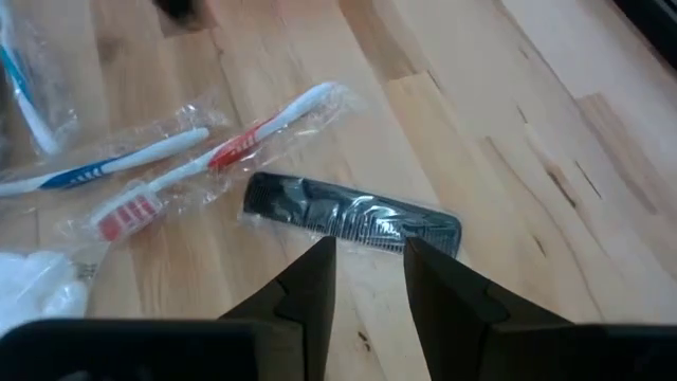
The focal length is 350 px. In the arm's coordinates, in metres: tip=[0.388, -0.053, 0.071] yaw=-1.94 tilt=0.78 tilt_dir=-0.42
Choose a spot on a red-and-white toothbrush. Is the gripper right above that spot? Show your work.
Red-and-white toothbrush: at (212, 159)
Where the gripper would land: (348, 290)
Offset right in the picture ≈ -0.083 m
Offset up in the picture ≈ 0.075 m
Picture right, in the arm's axes = (cos(yaw), sin(yaw)) = (cos(-1.94), sin(-1.94)) = (-0.361, -0.933)
Picture up, in the arm's axes = (-sin(yaw), cos(yaw)) = (0.933, -0.361)
Move = offset right × picture right + offset up × picture up = -0.083 × (-0.361, -0.933) + 0.075 × (0.933, -0.361) = (0.100, 0.050) m
New position = tip + move = (0.388, -0.053) + (0.100, 0.050) = (0.488, -0.003) m
Distance to move = √(0.100² + 0.050²) = 0.112 m
Lined up (within 0.02 m)? 0.112 ≥ 0.02, so no
